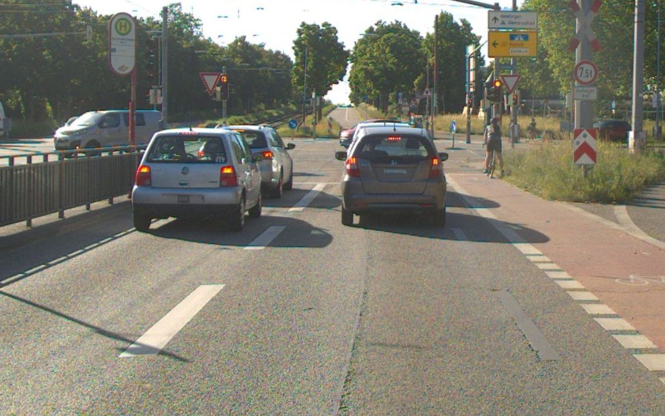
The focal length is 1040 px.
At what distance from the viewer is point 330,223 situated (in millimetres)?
16705

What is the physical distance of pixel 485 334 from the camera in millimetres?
7829

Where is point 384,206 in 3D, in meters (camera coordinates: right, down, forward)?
(0.81, -0.03, 16.06)

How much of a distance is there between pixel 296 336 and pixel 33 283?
12.2ft

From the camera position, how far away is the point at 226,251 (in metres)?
13.2

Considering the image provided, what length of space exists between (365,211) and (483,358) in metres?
9.72

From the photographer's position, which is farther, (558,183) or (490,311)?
(558,183)

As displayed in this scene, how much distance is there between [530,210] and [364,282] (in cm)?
1000

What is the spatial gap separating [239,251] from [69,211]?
5.08 metres

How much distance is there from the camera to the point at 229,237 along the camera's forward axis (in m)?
14.7

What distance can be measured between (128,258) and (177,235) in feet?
8.27

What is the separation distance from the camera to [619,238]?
14849 mm

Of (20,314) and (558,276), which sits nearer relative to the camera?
(20,314)

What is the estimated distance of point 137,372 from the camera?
6.57 m

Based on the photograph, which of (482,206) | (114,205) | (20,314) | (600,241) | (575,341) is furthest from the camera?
(482,206)

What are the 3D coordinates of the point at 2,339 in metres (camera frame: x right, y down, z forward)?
(-2.36, 0.89, 7.74)

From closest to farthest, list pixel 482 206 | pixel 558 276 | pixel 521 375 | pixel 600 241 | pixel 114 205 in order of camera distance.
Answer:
pixel 521 375, pixel 558 276, pixel 600 241, pixel 114 205, pixel 482 206

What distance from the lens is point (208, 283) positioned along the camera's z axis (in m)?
10.4

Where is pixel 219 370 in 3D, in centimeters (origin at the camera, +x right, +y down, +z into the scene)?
(-71, 97, 669)

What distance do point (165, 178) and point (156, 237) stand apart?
107cm

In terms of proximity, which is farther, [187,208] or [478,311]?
[187,208]

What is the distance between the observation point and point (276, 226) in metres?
15.9

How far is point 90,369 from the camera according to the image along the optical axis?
6770 mm
